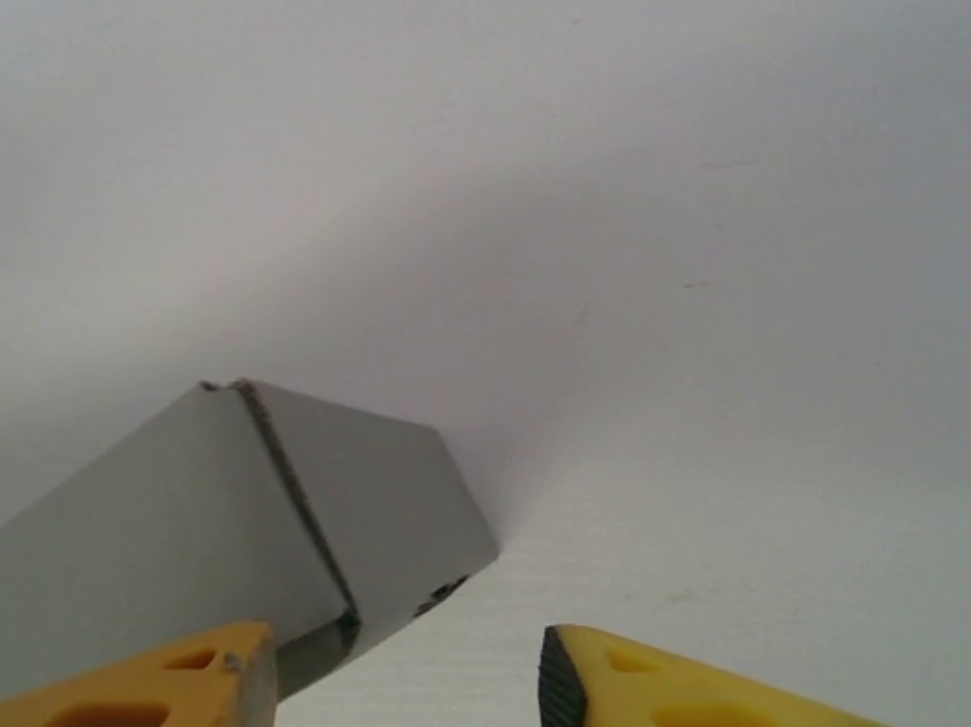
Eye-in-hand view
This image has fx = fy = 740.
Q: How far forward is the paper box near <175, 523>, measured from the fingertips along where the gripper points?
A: Approximately 0.8 in.
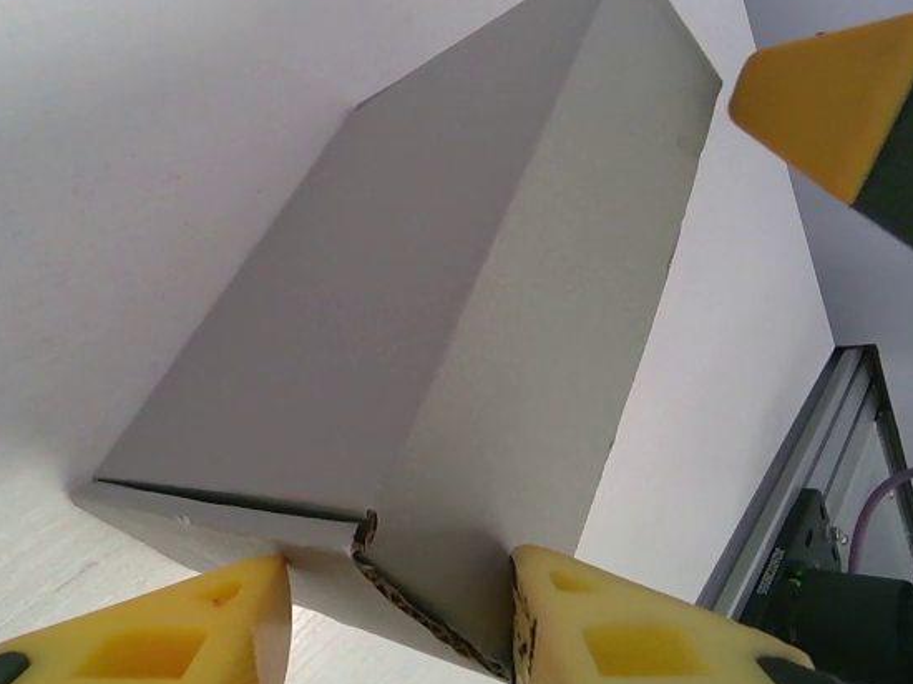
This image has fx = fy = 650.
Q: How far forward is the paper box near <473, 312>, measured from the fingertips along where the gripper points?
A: Approximately 0.8 in.
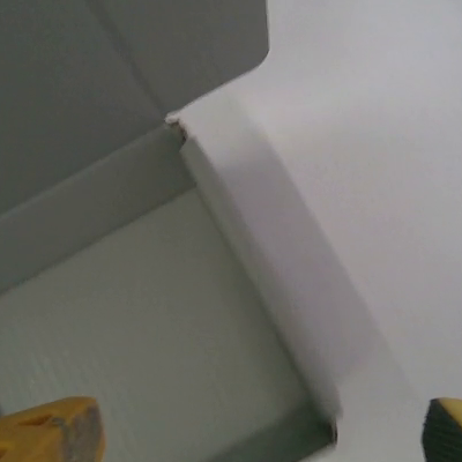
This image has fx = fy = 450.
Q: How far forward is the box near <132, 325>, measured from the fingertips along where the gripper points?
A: Approximately 3.3 in.
